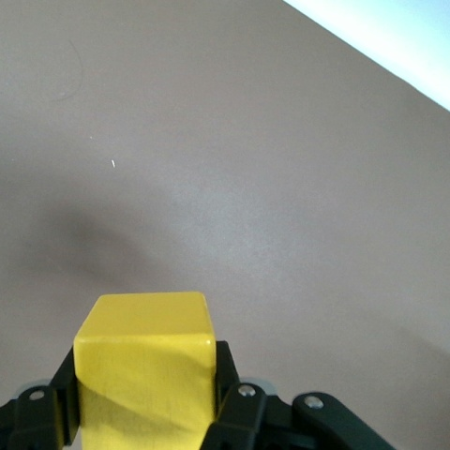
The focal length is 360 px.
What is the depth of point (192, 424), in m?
0.128
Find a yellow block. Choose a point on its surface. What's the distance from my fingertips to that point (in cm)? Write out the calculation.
Where the fingertips would meet: at (150, 358), depth ≈ 16.4 cm
Yellow block: at (144, 346), depth ≈ 12.7 cm
Forward = object depth - fingertip depth = 12.7 - 16.4 = -3.7 cm
Right of the fingertips ≈ 0.0 cm
Down from the fingertips ≈ -1.8 cm
Straight-line distance = √(forward² + right² + down²) = √((-3.7)² + 0.0² + (-1.8)²) = 4.1 cm
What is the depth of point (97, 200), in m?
0.327
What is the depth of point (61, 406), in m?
0.119
